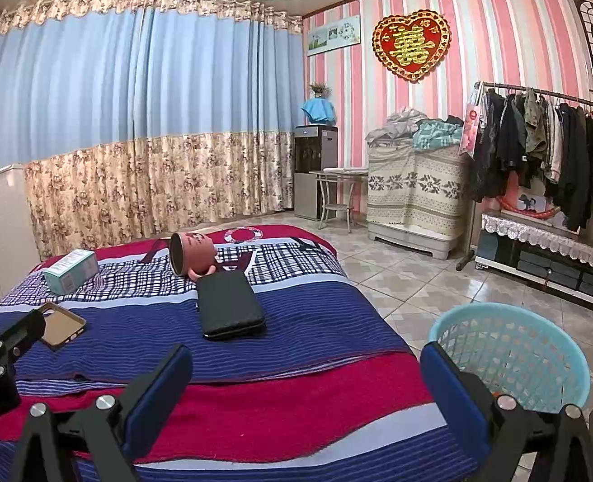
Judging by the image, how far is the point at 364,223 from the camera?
2.67 metres

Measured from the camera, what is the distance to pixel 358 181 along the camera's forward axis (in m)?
2.66

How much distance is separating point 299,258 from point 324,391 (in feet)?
0.99

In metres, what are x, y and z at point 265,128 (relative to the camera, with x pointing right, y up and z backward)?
(-0.340, 1.232, -2.855)

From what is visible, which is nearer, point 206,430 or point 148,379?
point 148,379

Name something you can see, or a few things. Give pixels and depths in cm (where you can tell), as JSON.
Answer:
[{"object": "light blue basket", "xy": [512, 355], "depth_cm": 33.0}, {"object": "clothes rack", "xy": [566, 147]}]

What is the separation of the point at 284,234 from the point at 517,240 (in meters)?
1.73

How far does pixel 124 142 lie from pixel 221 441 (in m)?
2.54

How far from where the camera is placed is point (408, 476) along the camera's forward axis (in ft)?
0.45

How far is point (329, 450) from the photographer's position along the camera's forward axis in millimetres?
173

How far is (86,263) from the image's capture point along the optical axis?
0.44 meters

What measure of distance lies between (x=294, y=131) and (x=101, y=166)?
2.03 metres

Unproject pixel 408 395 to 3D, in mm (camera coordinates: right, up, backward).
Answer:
(103, -141, -213)

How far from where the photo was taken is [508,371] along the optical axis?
1.095 ft

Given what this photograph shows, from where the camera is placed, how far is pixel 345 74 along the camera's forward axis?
8.561ft

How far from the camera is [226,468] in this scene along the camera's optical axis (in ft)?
0.50

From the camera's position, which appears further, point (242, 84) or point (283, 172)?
point (283, 172)

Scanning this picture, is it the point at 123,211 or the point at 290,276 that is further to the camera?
the point at 123,211
